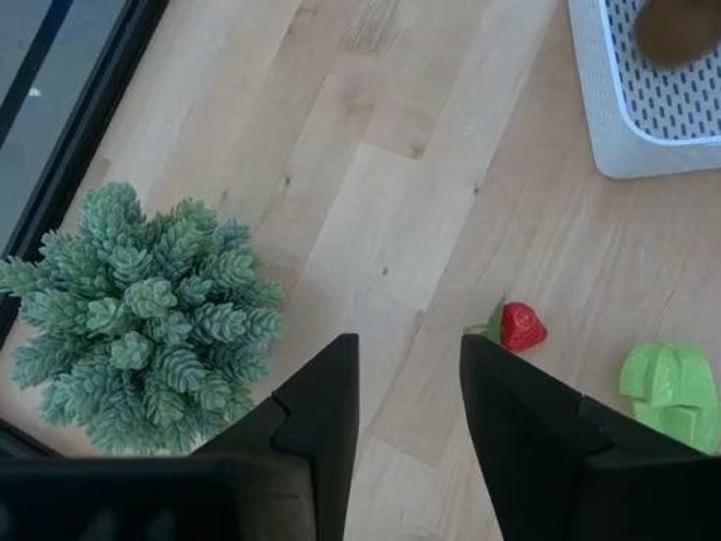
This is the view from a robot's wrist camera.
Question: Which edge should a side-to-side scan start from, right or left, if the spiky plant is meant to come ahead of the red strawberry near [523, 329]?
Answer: Left.

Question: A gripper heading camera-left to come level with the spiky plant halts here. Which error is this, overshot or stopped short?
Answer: Stopped short.

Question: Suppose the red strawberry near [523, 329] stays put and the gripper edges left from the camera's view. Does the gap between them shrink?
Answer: No.

